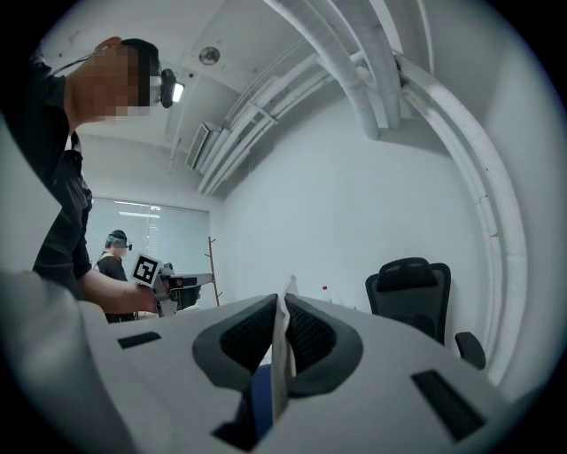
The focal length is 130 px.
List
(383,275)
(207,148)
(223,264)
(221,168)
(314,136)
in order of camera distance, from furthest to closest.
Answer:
(223,264) → (221,168) → (207,148) → (314,136) → (383,275)

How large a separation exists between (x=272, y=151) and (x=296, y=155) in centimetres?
45.5

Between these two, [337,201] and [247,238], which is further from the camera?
[247,238]

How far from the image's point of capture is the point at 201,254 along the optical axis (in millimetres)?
2041

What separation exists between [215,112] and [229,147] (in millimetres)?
558

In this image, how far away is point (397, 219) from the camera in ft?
2.291

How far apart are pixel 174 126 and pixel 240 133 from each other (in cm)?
107.3

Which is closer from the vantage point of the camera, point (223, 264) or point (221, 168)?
point (221, 168)

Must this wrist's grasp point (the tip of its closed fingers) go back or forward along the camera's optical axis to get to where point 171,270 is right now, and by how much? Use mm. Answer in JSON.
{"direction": "forward", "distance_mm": 199}

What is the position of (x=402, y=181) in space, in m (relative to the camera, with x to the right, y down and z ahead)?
(0.780, -0.312, 0.675)

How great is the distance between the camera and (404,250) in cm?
65.5

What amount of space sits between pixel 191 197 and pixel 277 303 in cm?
263.2

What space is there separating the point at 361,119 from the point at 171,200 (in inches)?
104.61

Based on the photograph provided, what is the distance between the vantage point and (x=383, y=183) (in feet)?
2.507

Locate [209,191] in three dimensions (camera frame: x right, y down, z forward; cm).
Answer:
(-133.3, -68.5, 218.7)

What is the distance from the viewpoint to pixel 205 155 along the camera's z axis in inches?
64.07

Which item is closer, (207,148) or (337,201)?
(337,201)

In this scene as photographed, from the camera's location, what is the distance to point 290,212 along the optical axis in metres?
1.307

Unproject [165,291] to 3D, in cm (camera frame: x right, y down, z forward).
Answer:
(-28.9, 15.3, 24.6)

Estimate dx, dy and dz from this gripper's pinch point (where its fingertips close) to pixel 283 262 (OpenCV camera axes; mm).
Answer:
(12, 287, 1207)

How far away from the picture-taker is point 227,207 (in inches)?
90.77

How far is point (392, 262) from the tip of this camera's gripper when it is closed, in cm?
82.6

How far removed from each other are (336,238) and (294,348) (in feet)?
3.195

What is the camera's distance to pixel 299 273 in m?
1.180

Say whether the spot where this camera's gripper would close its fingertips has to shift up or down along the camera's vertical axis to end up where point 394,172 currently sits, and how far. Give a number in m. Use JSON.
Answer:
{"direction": "up", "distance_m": 0.435}

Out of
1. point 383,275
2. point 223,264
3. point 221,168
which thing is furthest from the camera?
point 223,264

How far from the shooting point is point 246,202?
6.124 ft
